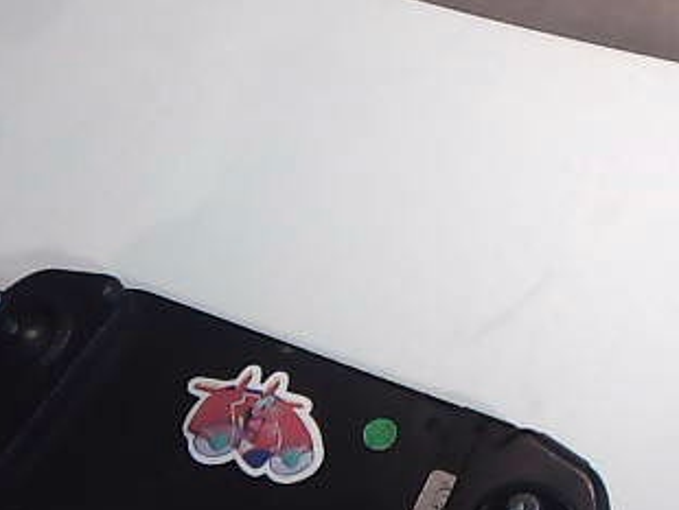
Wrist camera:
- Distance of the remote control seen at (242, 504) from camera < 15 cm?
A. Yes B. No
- B
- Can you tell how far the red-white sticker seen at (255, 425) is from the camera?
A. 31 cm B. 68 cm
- A
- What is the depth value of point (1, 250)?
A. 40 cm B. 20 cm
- A
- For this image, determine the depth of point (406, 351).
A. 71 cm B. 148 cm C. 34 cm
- C
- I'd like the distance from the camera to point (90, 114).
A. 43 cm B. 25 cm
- A
